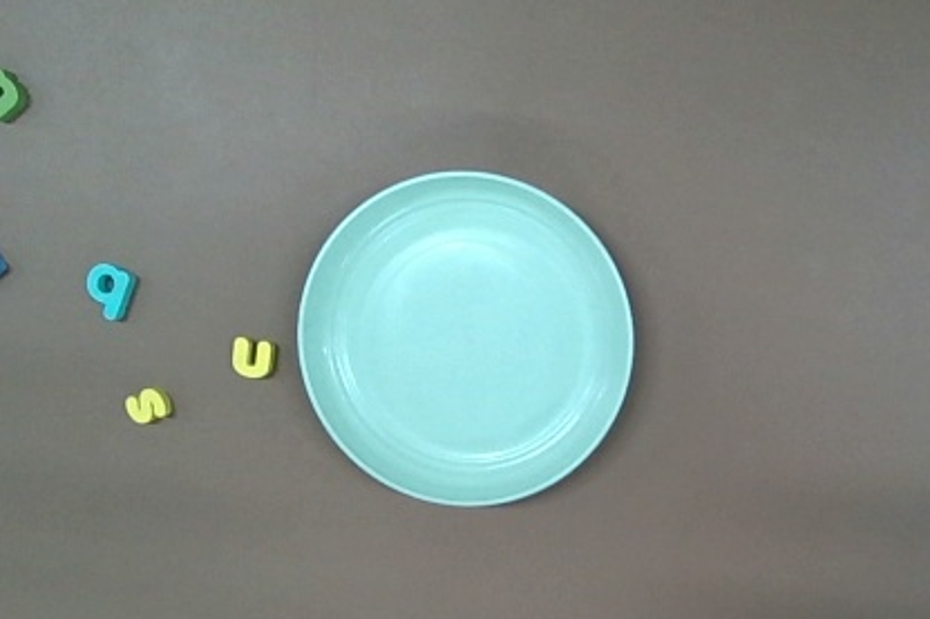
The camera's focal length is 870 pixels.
**Question:** width of the blue plate at x=466, y=316? Roughly is fine. Write numbers in words.
**Answer:** twenty centimetres

